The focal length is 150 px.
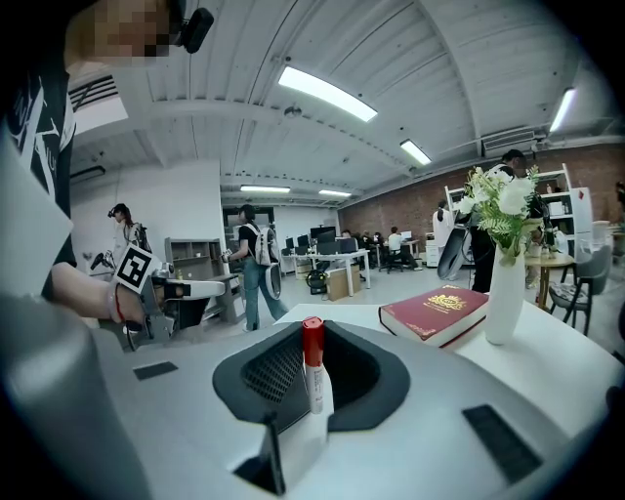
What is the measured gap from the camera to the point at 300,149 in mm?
2559

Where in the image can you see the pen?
(313, 362)

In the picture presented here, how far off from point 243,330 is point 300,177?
12.102 ft

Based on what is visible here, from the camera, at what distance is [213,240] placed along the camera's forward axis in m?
2.019

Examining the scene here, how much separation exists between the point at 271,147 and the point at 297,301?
113.70 inches

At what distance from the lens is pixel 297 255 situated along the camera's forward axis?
394.2 centimetres

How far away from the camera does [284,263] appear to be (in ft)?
15.985

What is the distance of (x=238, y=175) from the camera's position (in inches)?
120.05

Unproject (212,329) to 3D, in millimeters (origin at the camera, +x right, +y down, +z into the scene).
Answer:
(-1438, 1158, 1718)

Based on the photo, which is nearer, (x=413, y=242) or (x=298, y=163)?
(x=298, y=163)

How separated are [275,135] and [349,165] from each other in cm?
202.0

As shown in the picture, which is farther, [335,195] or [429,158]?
[335,195]

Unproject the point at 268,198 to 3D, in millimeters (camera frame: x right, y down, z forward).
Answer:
(-1389, -1555, 4342)

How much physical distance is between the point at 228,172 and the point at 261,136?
4.397ft

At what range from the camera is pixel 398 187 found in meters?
4.037

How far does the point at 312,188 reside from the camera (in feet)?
13.739

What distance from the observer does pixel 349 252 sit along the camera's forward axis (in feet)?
8.634

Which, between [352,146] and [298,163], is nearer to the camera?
[352,146]
